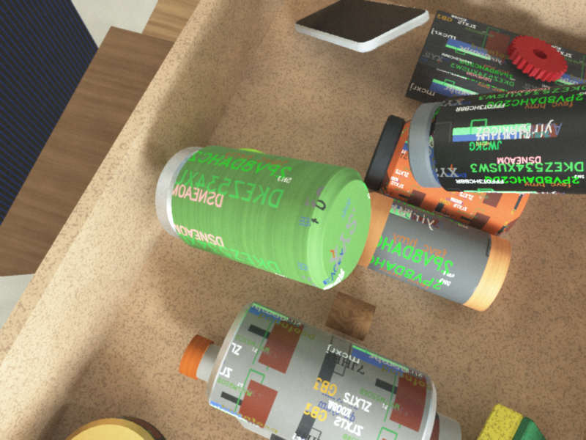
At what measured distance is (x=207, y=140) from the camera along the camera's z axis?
1.468 feet

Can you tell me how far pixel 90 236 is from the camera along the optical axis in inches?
12.28

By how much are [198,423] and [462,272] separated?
0.763 feet

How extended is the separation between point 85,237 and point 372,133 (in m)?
0.274

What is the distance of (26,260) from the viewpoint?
0.416 m

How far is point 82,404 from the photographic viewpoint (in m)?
0.372

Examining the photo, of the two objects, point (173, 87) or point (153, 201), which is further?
point (153, 201)

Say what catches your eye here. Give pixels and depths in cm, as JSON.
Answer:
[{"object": "cylinder", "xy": [351, 316], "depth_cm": 36.5}, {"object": "phone", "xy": [361, 23], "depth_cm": 42.0}]

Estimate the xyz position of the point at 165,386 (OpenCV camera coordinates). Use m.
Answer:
(-0.101, 0.133, 0.376)

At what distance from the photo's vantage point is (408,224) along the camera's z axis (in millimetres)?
358

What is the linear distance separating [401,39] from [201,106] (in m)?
0.229

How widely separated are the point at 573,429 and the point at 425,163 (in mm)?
240

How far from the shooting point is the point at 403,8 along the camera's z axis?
41.6cm

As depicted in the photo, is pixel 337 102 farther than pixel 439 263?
Yes

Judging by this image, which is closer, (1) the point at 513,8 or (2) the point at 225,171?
(2) the point at 225,171

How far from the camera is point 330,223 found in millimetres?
251

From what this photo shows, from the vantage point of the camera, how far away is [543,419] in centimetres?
36.6

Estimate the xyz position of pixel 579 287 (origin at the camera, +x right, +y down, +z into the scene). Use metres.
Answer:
(0.243, 0.057, 0.401)
